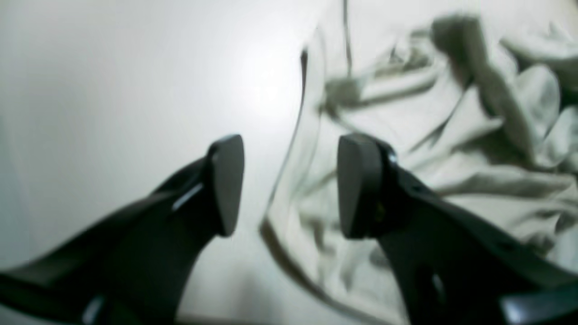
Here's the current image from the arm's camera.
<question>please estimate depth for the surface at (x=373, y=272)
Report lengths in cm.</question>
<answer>around 20.6 centimeters</answer>
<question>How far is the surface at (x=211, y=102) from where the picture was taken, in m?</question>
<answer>around 0.209 meters</answer>
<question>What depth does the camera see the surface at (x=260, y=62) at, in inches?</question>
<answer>around 9.1 inches</answer>
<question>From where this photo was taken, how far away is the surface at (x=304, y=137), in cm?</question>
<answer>around 22.3 centimeters</answer>
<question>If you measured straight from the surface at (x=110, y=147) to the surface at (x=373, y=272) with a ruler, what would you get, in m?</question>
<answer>around 0.230 meters</answer>
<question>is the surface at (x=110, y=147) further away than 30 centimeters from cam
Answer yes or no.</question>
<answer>no</answer>
